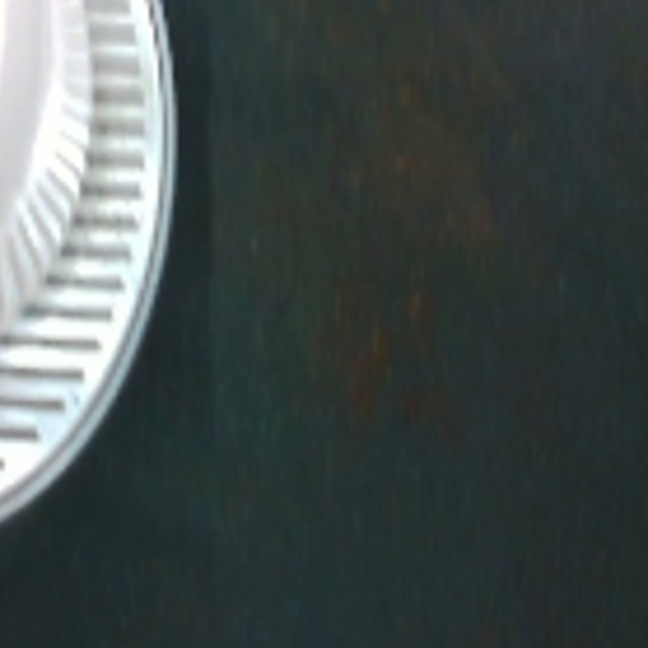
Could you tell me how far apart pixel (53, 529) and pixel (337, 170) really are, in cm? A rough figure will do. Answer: about 11cm
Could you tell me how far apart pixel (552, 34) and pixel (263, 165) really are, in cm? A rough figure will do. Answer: about 9cm
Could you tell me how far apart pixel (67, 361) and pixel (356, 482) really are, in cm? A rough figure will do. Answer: about 9cm
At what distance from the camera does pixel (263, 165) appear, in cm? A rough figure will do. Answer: about 34cm
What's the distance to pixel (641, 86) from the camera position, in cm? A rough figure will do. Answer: about 35cm
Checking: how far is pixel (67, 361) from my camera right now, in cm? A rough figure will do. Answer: about 32cm
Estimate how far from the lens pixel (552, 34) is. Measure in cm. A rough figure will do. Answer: about 35cm
